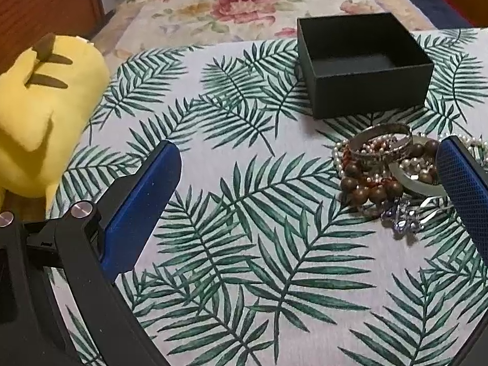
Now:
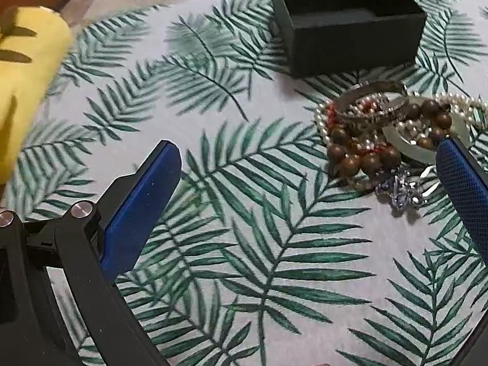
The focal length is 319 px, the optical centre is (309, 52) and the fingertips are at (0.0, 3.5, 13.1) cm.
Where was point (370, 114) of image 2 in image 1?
[378, 153]
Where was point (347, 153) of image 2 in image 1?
[358, 185]
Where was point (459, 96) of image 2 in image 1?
[461, 136]
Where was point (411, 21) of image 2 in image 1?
[419, 70]
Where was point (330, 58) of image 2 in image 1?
[348, 101]
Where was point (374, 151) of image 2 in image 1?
[381, 184]
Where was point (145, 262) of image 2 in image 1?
[180, 269]
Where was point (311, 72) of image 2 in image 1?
[331, 114]
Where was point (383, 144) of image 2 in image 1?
[389, 178]
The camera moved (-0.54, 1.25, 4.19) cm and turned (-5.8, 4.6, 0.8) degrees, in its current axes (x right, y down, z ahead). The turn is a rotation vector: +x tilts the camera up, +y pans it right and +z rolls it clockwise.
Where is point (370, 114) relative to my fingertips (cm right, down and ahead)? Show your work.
In image 1: (378, 153)
Lens distortion: too large to triangulate
Depth ≈ 22.0 cm
Right of the camera ≈ 4.3 cm
Down from the camera ≈ 4.4 cm
From the fingertips = (right, down, depth) − fingertips = (4.3, 4.4, 22.0) − (0.0, 3.5, 13.1) = (4.3, 0.9, 8.9) cm
Between the fingers? no
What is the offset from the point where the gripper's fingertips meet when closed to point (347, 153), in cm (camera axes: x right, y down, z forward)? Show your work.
In image 1: (358, 185)
Lens distortion: too large to triangulate
Depth ≈ 21.1 cm
Right of the camera ≈ 2.6 cm
Down from the camera ≈ 7.0 cm
From the fingertips = (right, down, depth) − fingertips = (2.6, 7.0, 21.1) − (0.0, 3.5, 13.1) = (2.6, 3.5, 8.0) cm
Between the fingers? no
